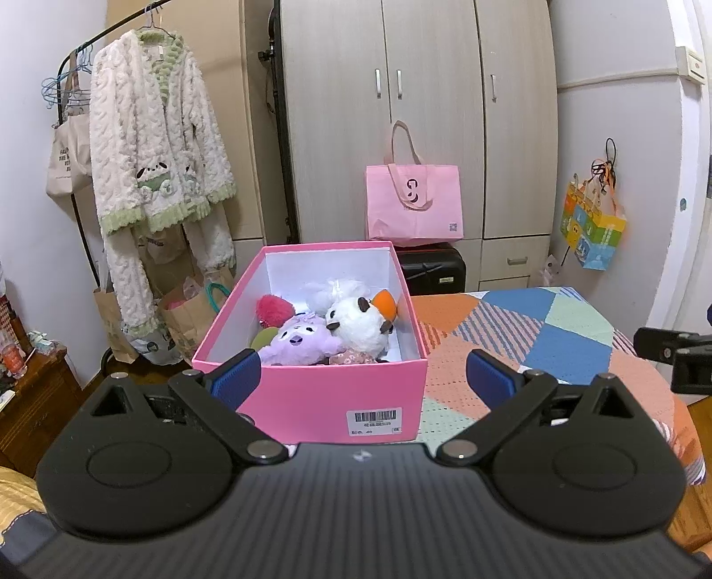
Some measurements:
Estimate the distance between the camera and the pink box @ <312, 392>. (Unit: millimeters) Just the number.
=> 266
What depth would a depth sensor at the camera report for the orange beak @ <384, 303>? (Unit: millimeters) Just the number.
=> 441
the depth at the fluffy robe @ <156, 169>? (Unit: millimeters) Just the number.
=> 790
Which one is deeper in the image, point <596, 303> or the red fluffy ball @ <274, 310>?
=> point <596, 303>
